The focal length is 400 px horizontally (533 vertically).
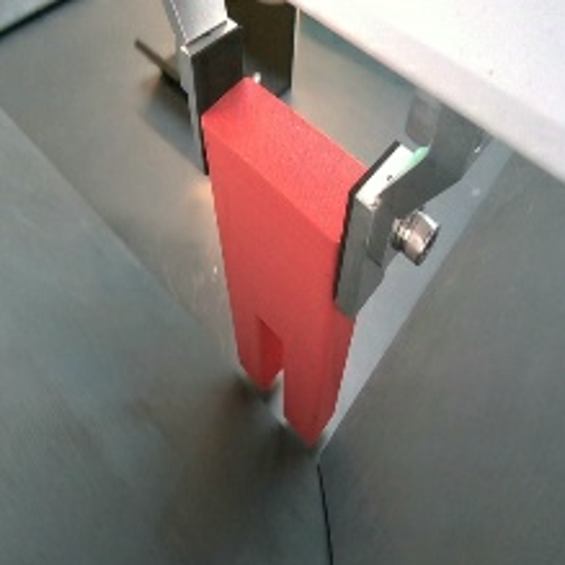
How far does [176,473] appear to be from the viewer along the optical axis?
172 mm

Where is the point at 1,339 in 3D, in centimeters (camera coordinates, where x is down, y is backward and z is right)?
(1.9, -16.9, -12.3)

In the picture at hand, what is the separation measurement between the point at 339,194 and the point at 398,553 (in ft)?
0.39

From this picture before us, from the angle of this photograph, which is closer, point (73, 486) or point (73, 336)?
point (73, 486)

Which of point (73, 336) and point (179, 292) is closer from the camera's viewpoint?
point (73, 336)

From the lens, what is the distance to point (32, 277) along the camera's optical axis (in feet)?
0.70

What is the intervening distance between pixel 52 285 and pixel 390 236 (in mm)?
190

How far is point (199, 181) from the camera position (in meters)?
0.36

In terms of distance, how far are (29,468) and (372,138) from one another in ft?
1.15

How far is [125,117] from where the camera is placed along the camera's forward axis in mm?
395

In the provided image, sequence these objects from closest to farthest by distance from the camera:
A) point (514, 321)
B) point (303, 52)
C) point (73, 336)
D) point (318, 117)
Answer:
1. point (73, 336)
2. point (514, 321)
3. point (318, 117)
4. point (303, 52)

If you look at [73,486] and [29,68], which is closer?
[73,486]

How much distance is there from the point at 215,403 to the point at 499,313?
0.17 meters

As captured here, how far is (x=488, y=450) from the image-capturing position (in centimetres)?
17.9

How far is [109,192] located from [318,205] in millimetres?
280

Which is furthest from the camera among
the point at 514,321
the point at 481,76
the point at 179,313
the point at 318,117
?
the point at 318,117

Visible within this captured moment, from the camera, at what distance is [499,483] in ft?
0.54

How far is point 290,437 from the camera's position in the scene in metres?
0.25

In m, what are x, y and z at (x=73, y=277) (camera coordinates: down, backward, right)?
(-0.002, -0.235, -0.126)

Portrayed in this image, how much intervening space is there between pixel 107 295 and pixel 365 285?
6.99 inches

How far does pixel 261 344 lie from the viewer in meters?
0.22

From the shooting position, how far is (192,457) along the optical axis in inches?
7.29

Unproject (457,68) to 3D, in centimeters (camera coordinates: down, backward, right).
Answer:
(-2.7, -6.9, 2.9)
